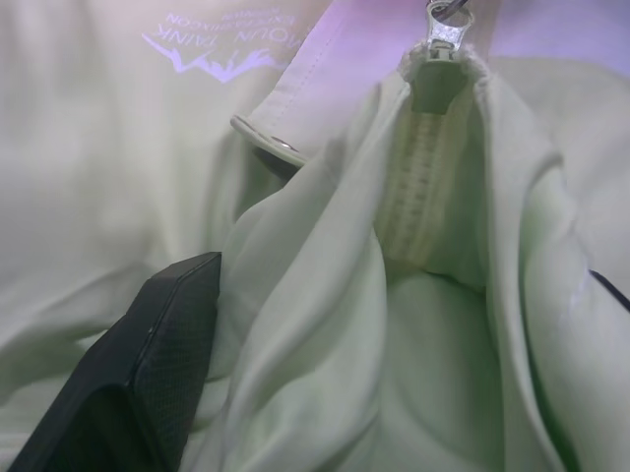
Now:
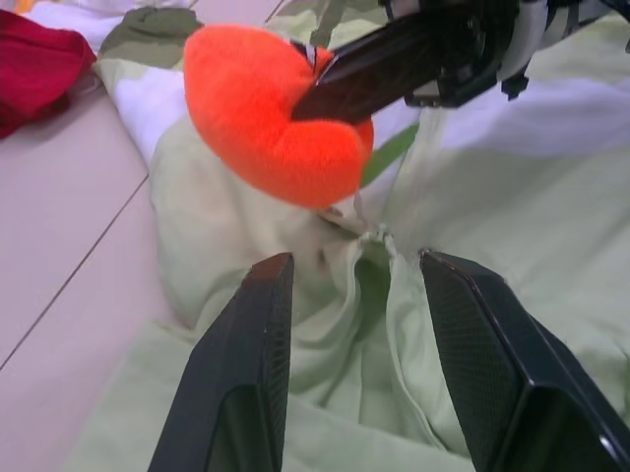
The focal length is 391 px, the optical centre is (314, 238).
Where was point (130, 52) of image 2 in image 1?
out of view
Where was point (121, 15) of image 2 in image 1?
out of view
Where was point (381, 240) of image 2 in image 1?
moved
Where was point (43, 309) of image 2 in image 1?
out of view
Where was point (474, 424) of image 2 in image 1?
on the gripper
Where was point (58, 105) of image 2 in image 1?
out of view
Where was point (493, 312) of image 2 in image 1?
on the gripper
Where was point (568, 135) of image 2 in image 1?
out of view
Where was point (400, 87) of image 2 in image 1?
out of view
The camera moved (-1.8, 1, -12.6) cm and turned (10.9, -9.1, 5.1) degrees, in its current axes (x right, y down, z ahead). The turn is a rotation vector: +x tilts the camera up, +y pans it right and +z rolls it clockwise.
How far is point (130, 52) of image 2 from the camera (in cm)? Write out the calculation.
Same point in image 1: out of view, so can't triangulate
Depth ≈ 40.5 cm
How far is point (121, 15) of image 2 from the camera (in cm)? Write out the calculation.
Same point in image 1: out of view, so can't triangulate
Depth ≈ 45.5 cm
